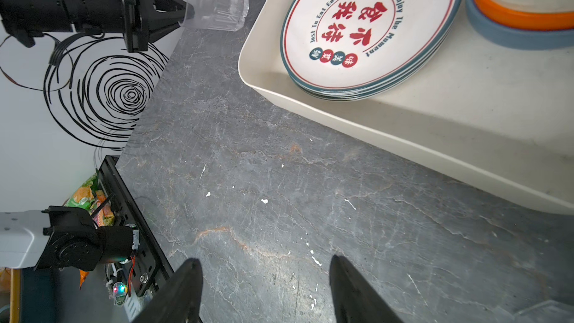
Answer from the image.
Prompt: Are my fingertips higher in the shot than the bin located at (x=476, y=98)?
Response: no

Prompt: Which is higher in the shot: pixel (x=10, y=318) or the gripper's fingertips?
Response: the gripper's fingertips

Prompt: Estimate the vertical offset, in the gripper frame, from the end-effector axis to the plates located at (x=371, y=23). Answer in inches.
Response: up 3.8in

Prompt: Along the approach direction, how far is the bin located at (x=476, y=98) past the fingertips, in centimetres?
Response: ~13.7cm

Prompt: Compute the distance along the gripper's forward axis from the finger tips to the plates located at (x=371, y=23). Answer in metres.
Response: ~0.229m

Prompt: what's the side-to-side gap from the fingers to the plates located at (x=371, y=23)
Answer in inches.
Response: right 5.3in

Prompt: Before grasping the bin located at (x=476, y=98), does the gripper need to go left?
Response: no

